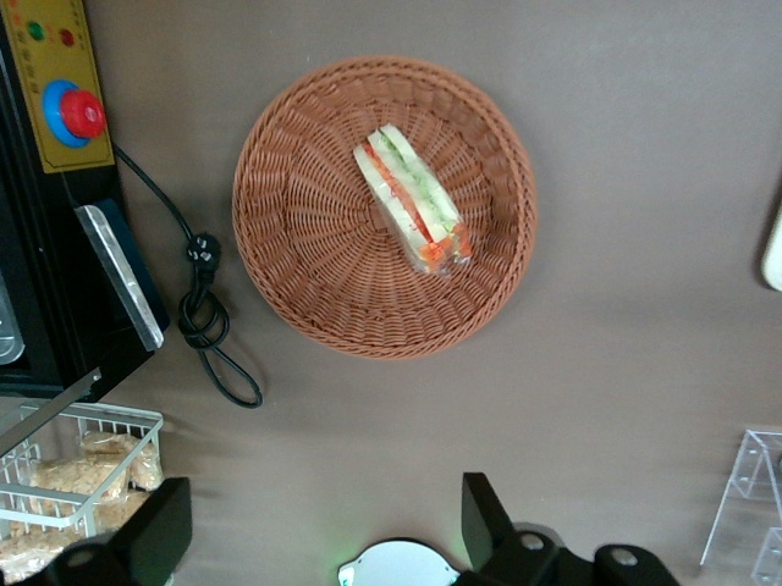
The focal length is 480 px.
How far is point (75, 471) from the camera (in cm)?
56.5
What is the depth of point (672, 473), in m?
0.59
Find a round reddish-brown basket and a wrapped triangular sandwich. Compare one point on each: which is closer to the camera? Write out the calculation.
Round reddish-brown basket: at (306, 244), depth ≈ 51.5 cm
Wrapped triangular sandwich: at (413, 198), depth ≈ 39.8 cm
Depths: 39.8 < 51.5
Closer to the camera: wrapped triangular sandwich
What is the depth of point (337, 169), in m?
0.48
